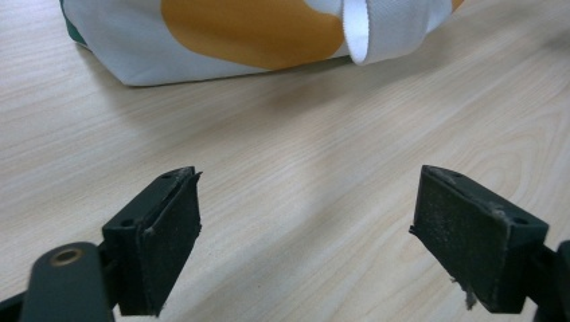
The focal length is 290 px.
### the surface at 261,26 further than 30 cm from cam
(1) No
(2) Yes
1

### Please tell me the depth of the bag at 222,34 as seen from the camera.
(1) 8.6 cm
(2) 16.6 cm
(3) 4.5 cm
2

### I'm trying to tell which is farther from the camera, the surface at 319,254 or the surface at 409,120.
(1) the surface at 409,120
(2) the surface at 319,254
1

